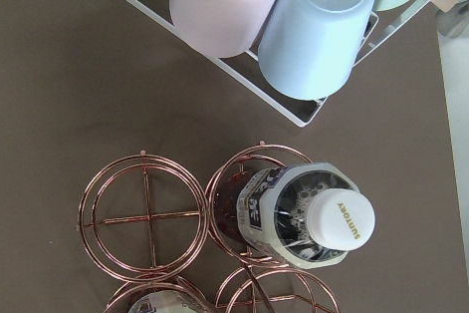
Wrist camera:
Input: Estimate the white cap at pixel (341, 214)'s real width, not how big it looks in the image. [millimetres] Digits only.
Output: 33
